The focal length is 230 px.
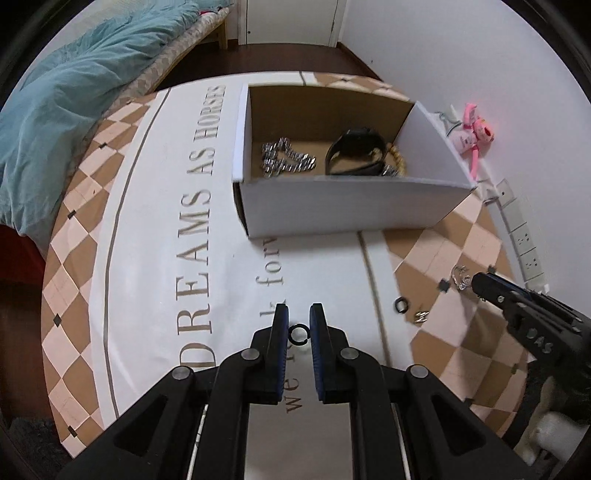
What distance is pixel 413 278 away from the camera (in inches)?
6.86

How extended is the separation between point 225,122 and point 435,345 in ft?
1.032

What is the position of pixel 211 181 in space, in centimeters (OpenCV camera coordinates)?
(-7.9, -6.4, 19.2)

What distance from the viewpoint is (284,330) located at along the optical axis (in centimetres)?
9.9

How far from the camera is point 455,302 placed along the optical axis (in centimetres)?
16.9

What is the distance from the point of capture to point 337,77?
1.014 feet

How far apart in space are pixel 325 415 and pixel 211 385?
0.104 m

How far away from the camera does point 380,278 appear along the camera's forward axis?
0.172m

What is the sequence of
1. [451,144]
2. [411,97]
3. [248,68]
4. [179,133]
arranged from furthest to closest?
[248,68] → [411,97] → [179,133] → [451,144]

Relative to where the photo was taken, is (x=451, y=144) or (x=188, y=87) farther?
(x=188, y=87)

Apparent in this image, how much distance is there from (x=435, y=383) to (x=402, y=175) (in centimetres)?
20.7

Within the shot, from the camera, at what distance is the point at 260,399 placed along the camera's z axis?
0.215 ft

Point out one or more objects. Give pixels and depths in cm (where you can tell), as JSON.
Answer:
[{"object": "bench", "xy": [180, 60]}, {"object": "silver chain", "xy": [286, 161]}, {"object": "small black ring", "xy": [299, 333]}, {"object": "white cardboard box", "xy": [343, 211], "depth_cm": 15.0}, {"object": "black strap", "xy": [356, 153], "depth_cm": 21.5}]

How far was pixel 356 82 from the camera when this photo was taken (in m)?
0.309

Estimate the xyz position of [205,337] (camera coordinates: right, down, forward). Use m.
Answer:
(-0.064, 0.060, 0.141)

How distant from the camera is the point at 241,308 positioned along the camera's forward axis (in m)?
0.152

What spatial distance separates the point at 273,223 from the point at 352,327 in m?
0.093

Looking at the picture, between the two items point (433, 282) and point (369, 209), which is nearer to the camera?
point (369, 209)
